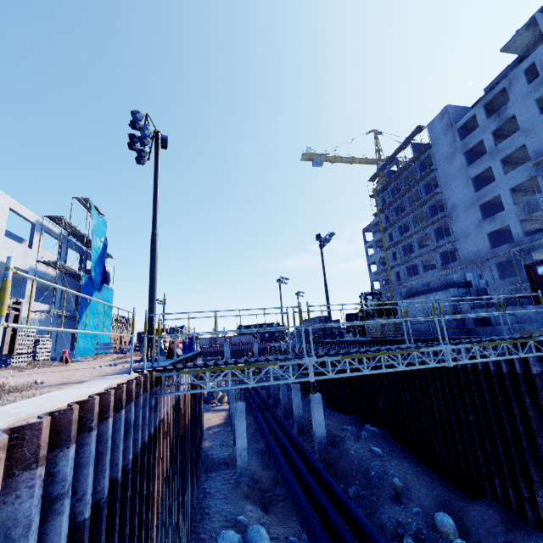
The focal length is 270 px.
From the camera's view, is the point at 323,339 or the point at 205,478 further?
the point at 323,339

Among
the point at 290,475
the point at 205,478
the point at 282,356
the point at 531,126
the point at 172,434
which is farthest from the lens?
the point at 531,126

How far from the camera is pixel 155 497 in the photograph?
593cm

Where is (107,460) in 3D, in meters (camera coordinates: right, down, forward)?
(-2.12, 2.43, 3.50)

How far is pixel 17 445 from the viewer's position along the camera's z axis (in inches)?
83.0

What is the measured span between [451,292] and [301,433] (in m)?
15.9

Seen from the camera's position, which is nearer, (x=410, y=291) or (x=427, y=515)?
(x=427, y=515)

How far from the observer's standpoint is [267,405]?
28.2 metres

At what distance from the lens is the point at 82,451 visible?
9.89 ft

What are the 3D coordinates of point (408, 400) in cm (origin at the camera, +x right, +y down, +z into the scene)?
(766, 723, 1518)

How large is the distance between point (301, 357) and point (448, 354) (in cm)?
417

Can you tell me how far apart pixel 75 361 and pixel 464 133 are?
53.5 meters

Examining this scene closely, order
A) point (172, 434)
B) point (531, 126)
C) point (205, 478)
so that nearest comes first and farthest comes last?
point (172, 434), point (205, 478), point (531, 126)

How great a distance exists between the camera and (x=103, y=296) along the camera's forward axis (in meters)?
30.5

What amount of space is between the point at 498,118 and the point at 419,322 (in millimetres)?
34195

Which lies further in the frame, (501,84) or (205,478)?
(501,84)

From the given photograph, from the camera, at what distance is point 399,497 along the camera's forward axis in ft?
40.5

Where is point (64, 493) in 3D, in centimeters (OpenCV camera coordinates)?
(-195, 209, 256)

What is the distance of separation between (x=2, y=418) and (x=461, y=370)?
47.6 ft

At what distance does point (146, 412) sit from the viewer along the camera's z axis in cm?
541

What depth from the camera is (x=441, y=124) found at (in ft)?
136

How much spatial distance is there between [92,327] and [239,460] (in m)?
21.0

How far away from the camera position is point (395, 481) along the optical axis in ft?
41.5
